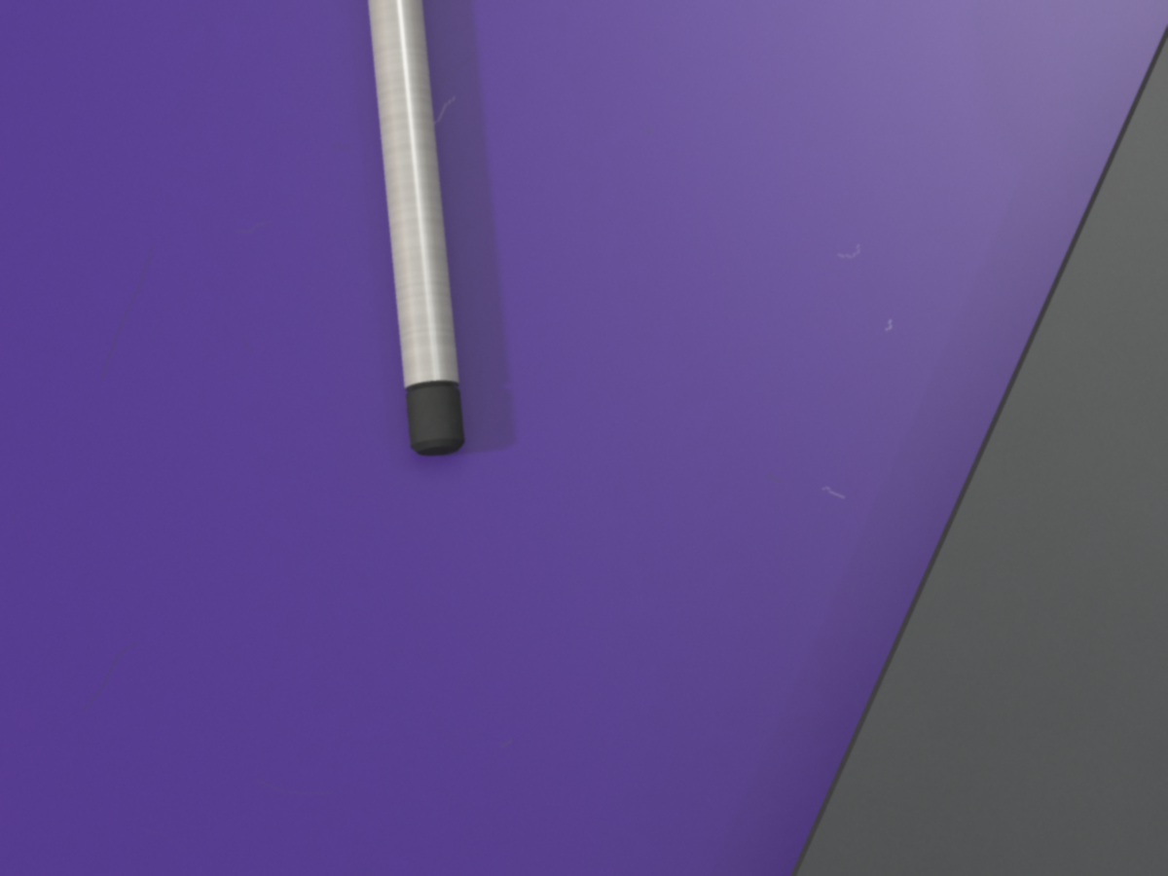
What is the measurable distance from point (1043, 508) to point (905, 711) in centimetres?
3.7

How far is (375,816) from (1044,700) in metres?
0.10

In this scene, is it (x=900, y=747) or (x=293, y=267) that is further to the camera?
(x=293, y=267)

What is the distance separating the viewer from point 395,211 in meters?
0.78

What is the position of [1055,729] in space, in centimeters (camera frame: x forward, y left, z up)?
(73.7, -6.8, -4.2)

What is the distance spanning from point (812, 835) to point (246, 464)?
0.357 feet

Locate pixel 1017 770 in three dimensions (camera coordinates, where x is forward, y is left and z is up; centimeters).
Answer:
(73.6, -6.3, -4.8)

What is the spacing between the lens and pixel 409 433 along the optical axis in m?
0.77

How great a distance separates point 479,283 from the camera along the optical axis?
784mm

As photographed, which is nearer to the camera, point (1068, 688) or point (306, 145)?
point (1068, 688)

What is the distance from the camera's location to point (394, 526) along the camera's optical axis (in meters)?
0.78

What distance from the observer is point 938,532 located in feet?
2.54

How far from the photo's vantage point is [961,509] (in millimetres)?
744

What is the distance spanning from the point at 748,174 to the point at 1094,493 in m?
0.08

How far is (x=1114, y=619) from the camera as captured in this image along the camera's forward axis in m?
0.74

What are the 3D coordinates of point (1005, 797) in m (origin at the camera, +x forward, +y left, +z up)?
(0.735, -0.061, -0.052)

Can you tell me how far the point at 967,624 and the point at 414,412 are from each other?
0.304ft

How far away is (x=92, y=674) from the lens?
2.527 feet

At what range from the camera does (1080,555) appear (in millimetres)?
743
